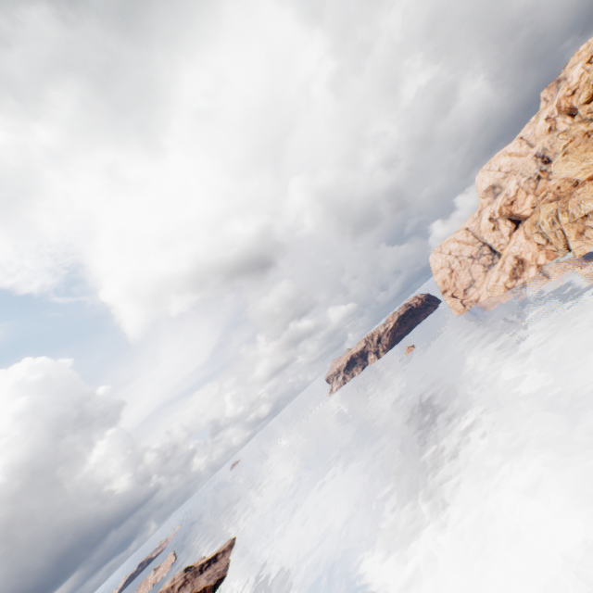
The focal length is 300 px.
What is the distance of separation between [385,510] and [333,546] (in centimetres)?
1318

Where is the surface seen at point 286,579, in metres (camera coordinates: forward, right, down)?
(58.56, -1.92, 55.91)

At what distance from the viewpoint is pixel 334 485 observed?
7912 cm

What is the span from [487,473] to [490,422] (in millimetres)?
11604

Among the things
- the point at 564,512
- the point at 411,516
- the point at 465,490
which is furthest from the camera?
the point at 411,516

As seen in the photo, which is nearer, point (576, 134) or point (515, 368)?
point (515, 368)

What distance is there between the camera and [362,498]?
62406 mm

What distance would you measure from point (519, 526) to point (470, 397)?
33.8 m

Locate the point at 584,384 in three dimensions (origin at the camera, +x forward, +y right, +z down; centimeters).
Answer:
(4247, 4121, 1254)

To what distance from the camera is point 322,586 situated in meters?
48.8

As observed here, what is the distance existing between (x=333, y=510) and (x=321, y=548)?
10338mm

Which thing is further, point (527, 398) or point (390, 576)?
point (527, 398)

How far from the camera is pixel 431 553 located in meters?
38.2

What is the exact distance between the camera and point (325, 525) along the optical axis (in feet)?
211

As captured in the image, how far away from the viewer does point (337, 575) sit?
48188mm

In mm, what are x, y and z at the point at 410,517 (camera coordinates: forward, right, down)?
(46594, 17982, 34727)

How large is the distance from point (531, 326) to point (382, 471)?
157 feet

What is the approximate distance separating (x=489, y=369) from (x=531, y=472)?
111 ft

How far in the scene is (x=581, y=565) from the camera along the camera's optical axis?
25.7m

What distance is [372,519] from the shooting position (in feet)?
176

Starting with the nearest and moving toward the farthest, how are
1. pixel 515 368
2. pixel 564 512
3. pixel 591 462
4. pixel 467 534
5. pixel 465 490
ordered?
1. pixel 564 512
2. pixel 591 462
3. pixel 467 534
4. pixel 465 490
5. pixel 515 368

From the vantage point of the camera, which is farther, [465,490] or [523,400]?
[523,400]

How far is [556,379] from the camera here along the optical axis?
156 ft
